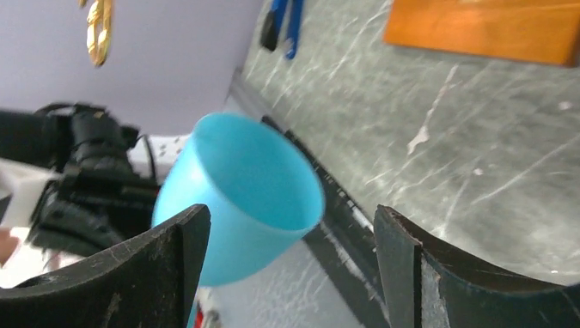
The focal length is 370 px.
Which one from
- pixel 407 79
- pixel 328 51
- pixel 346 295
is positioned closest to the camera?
pixel 407 79

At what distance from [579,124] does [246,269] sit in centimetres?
28.4

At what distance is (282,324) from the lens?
0.647 m

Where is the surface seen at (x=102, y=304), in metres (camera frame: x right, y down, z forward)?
(-0.035, 0.027, 0.072)

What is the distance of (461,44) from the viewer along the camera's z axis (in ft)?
1.175

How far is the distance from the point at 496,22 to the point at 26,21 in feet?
2.334

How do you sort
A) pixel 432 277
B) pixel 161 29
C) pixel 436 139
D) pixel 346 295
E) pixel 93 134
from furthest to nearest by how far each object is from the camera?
pixel 161 29
pixel 346 295
pixel 436 139
pixel 93 134
pixel 432 277

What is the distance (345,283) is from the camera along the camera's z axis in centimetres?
50.9

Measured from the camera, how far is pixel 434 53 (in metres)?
0.409

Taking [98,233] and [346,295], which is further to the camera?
[346,295]

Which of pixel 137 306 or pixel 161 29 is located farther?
pixel 161 29

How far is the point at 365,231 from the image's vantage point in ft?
1.595

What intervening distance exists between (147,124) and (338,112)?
48.4 cm

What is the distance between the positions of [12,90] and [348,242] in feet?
2.151

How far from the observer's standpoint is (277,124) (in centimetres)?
69.2

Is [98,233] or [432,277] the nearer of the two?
[432,277]

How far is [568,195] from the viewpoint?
0.292 meters

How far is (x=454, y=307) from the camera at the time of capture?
0.217ft

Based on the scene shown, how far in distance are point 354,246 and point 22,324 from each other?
478 mm

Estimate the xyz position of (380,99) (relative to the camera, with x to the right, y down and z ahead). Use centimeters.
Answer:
(11.6, -8.3, 47.5)

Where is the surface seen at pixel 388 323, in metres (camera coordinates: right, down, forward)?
(0.119, 0.191, 0.441)

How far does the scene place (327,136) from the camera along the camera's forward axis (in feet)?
1.858

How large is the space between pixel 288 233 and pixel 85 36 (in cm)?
68.2
